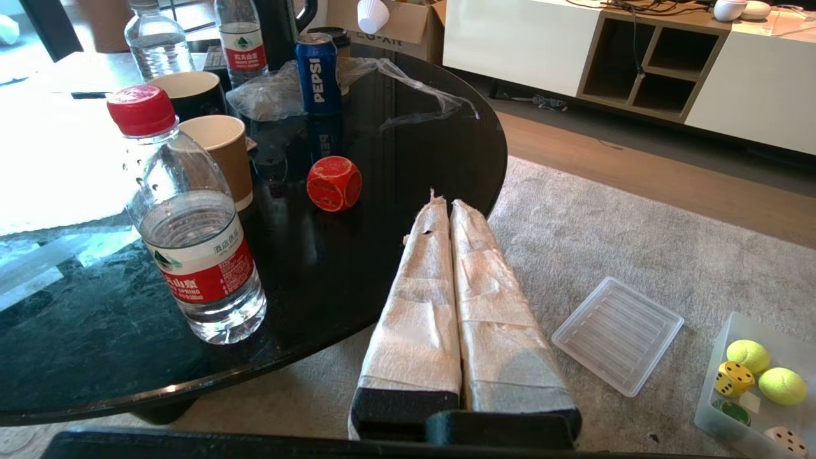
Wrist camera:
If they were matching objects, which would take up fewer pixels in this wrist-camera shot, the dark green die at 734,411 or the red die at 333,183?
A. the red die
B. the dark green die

B

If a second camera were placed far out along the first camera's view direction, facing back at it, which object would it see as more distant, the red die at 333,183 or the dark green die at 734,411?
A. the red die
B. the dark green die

A

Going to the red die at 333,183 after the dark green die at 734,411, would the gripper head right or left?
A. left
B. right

A

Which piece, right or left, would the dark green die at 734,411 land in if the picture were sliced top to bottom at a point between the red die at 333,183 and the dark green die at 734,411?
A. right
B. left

A

